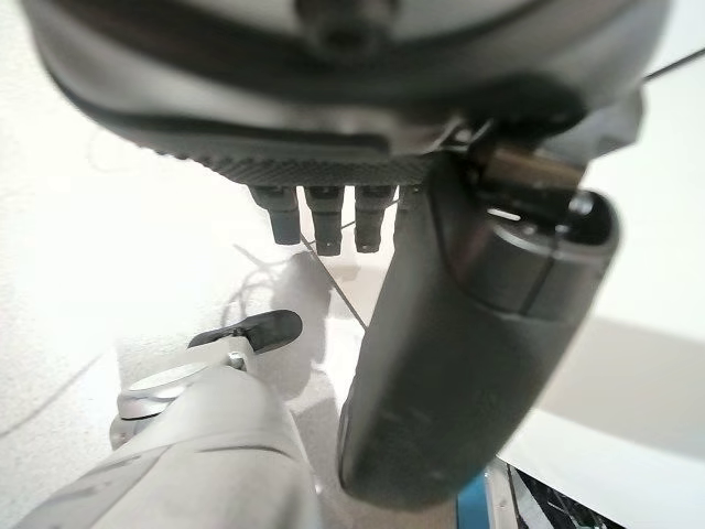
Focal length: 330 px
Let me know whether the spot at pixel column 221, row 226 is farther from the camera than 310 millimetres. Answer in JSON.

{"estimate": true}

How far from the camera would you say the spot at pixel column 376, row 391 is, in millimeters? Answer in JSON.

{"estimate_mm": 67}

Out of the spot at pixel column 444, row 187 and the spot at pixel column 51, row 158, which is closer in? Answer in JSON.

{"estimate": "spot at pixel column 444, row 187"}

How much greater is the camera distance to the spot at pixel column 150, row 464 than to the spot at pixel column 300, row 56, in millimeters? Answer in JSON.

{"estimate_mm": 94}

In this picture, how far from the camera is the spot at pixel column 461, row 63, in millimeters? Answer in JSON.

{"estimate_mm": 45}

Let me check the distance from the spot at pixel column 51, row 158 to the spot at pixel column 300, row 56. Report lengths in millimeters. Answer in JSON.

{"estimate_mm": 747}

